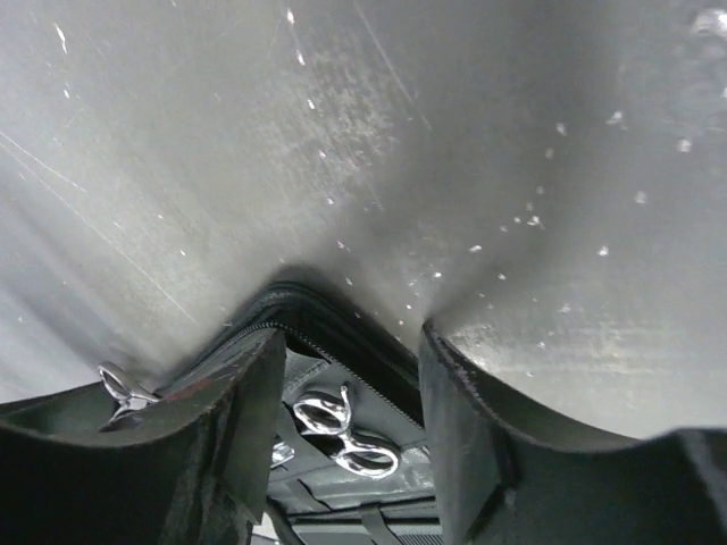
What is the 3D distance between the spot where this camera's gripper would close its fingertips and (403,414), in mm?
41

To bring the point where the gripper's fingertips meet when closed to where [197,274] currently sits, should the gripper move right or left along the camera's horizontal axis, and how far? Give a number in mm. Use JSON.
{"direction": "left", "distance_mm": 63}

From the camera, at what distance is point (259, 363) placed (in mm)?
111

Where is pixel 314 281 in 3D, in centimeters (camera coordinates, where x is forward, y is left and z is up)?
(15.4, 1.7, -0.2)

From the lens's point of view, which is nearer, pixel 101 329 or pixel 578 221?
pixel 578 221

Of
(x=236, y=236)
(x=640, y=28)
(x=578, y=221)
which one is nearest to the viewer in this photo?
(x=640, y=28)

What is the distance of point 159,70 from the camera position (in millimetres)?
122

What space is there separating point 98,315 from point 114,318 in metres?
0.01

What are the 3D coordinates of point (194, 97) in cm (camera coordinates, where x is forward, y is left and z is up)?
(12.3, 4.7, 5.0)

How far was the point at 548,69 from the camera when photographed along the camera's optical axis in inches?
3.41

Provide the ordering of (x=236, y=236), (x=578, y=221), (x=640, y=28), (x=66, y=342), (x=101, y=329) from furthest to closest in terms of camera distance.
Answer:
(x=66, y=342) → (x=101, y=329) → (x=236, y=236) → (x=578, y=221) → (x=640, y=28)

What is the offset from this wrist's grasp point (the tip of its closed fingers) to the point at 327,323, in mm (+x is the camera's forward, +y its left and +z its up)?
(7, 9, 4)

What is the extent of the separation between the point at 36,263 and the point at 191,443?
0.727ft

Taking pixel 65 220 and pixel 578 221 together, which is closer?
pixel 578 221

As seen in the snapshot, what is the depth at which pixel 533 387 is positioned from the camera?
146 mm

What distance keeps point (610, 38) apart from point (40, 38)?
152 millimetres

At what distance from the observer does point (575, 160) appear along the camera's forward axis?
3.76 inches

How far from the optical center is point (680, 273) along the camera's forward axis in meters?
0.10

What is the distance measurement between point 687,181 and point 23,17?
0.18 meters

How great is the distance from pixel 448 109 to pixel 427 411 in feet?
0.26

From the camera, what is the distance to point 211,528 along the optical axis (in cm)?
7.4

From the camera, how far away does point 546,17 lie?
0.266 ft

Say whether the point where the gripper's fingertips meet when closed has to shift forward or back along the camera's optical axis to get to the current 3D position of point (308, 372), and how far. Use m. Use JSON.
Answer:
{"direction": "forward", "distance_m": 0.021}

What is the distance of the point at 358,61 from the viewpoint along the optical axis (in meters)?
0.10

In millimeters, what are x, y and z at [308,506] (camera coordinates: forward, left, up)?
(272, 34, -142)

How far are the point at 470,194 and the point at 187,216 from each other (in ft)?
0.33
